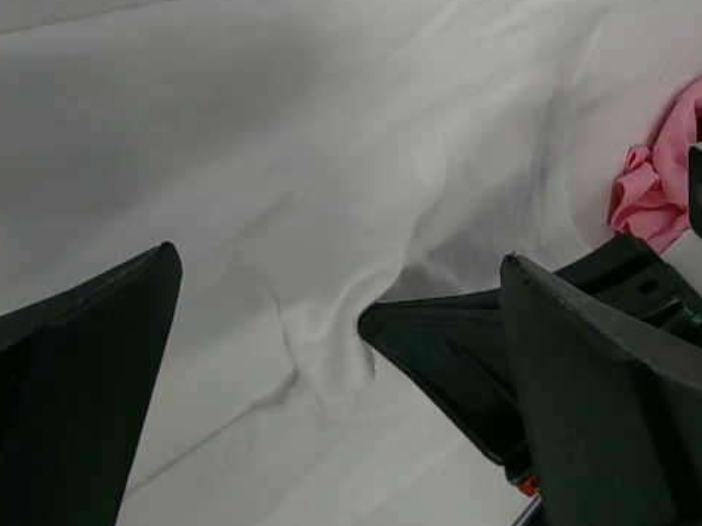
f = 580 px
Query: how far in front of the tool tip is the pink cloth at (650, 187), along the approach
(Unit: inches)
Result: About 8.0 inches, forward only.
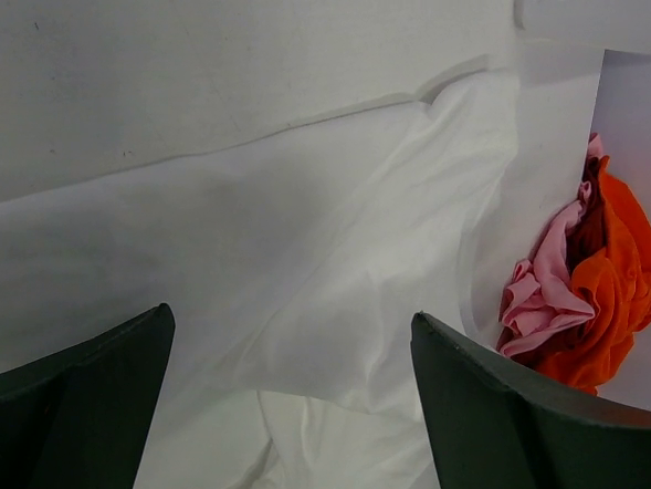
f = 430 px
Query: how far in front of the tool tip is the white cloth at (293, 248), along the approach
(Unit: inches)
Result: About 2.0 inches, forward only.
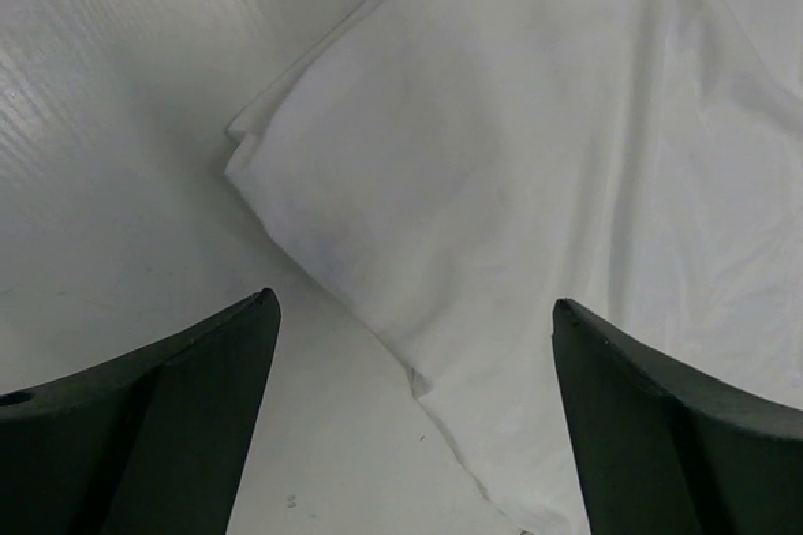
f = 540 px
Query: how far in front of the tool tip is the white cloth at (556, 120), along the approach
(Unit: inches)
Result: About 6.1 inches, forward only.
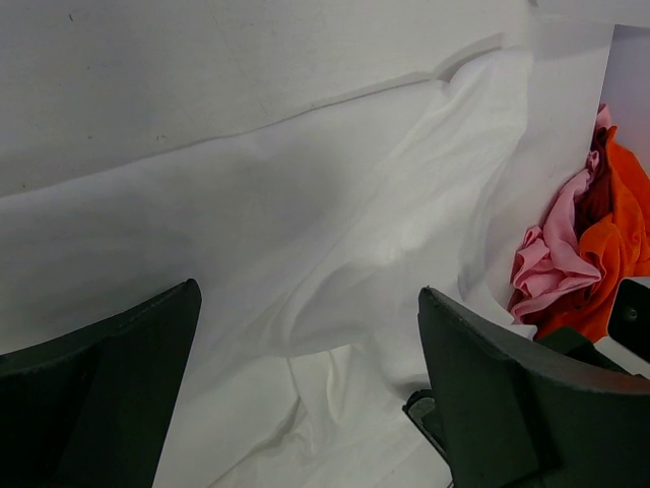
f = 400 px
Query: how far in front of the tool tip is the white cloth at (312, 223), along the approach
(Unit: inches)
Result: About 1.9 inches, forward only.
